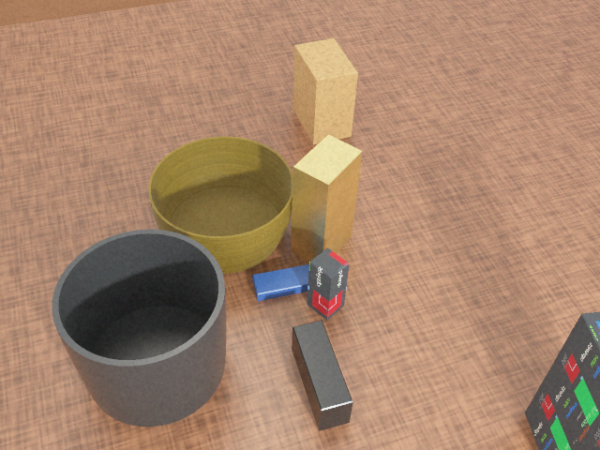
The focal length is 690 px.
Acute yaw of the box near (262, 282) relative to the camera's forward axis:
74 deg
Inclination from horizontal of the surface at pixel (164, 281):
87 deg
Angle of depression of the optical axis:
48 deg
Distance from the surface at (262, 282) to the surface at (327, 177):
11.1 centimeters
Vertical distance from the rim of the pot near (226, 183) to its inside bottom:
5.3 centimeters
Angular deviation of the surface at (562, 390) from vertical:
0 deg
